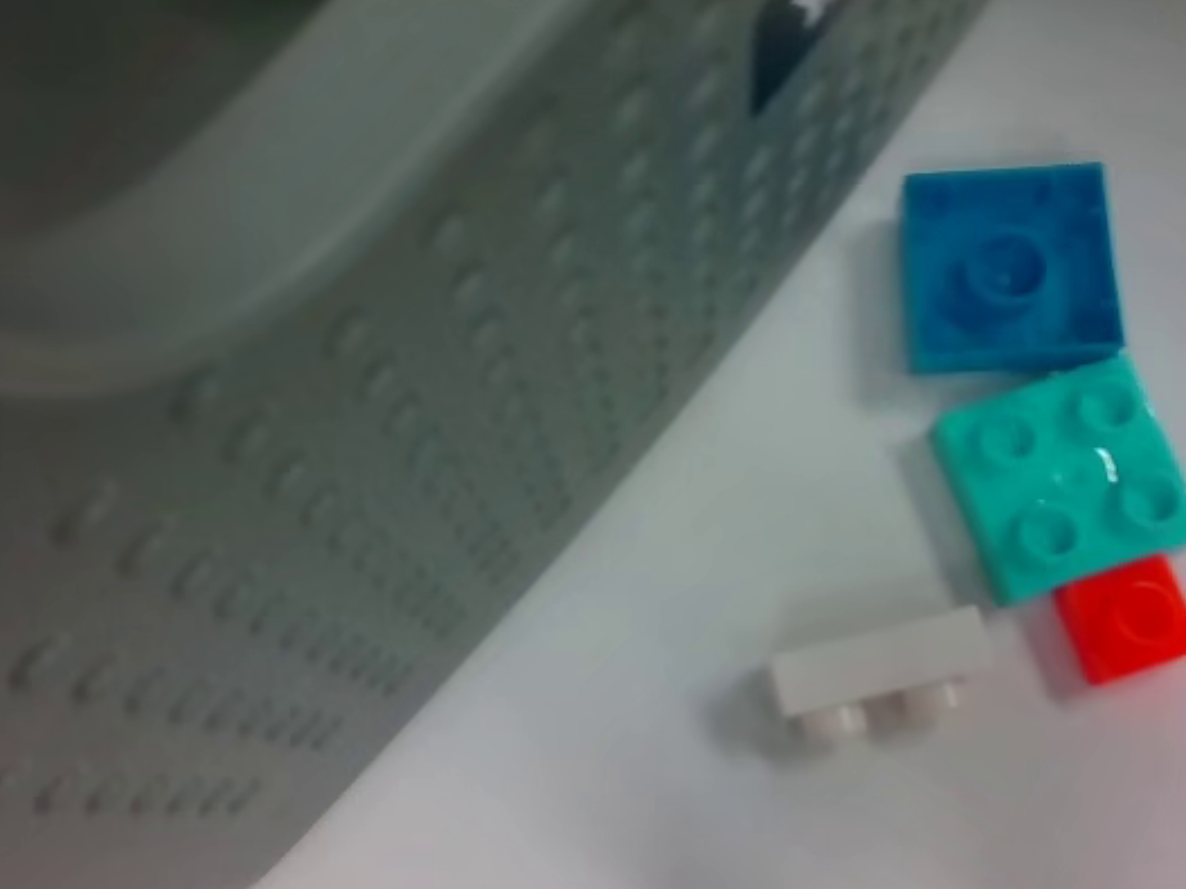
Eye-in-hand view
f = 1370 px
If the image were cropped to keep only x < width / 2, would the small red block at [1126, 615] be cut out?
yes
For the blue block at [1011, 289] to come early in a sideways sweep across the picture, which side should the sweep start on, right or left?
right
